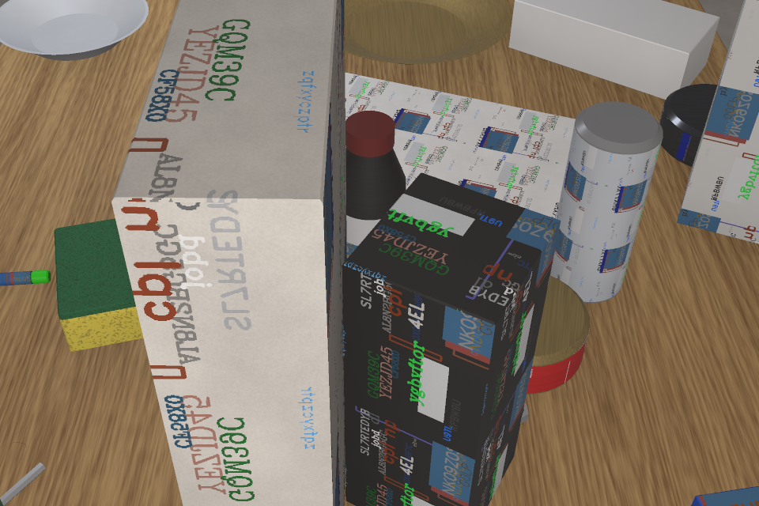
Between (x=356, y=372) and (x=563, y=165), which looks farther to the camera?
(x=563, y=165)

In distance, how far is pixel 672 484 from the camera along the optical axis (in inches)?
20.50

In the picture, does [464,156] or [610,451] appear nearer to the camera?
[610,451]

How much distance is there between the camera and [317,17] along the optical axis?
0.30m

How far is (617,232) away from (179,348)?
0.38m

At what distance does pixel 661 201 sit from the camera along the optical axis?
27.96 inches

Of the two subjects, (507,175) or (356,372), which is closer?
(356,372)

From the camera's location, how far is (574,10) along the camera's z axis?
83.2 cm

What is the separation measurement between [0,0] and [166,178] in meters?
2.42

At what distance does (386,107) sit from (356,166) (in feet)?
0.75

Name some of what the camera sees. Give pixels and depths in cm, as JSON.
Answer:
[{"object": "sponge", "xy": [94, 286], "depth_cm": 57.9}, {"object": "can", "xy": [604, 196], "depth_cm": 55.9}]

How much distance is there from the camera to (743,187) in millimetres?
650

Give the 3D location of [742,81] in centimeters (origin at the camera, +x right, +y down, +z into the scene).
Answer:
(24.0, -11.3, 60.0)

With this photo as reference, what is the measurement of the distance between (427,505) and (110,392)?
0.22 meters

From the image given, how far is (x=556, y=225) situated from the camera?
1.333 feet

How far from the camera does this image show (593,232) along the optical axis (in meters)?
0.58

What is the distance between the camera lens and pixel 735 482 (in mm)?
522

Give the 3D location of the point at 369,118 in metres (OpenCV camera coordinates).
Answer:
(-0.006, -0.081, 0.547)
